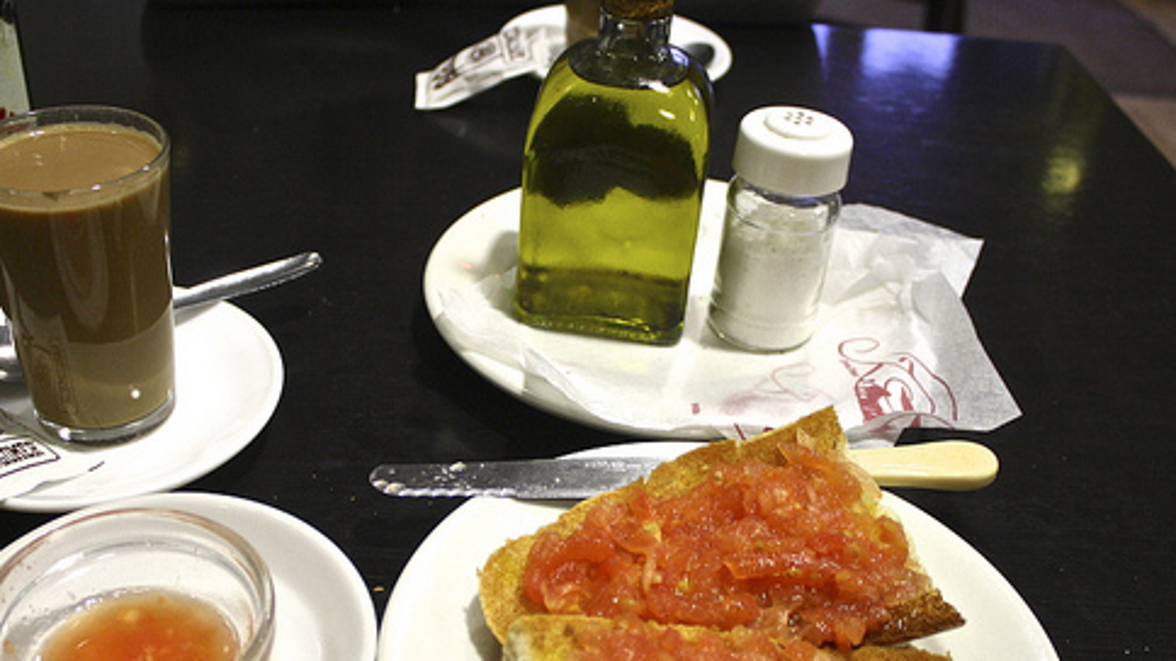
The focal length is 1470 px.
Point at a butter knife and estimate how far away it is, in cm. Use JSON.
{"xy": [628, 470], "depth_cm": 48.3}
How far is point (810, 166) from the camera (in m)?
0.53
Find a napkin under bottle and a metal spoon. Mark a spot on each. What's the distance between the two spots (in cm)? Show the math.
Napkin under bottle: at (737, 392), depth: about 55.8 cm
Metal spoon: at (3, 356), depth: about 52.2 cm
Difference in the image plane: about 26.6 cm
Depth difference = 55.8 - 52.2 = 3.6 cm
Total distance = sqrt(difference in the image plane^2 + depth difference^2) = sqrt(26.6^2 + 3.6^2) = 26.8 cm
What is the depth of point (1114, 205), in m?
0.73
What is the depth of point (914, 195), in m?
0.72
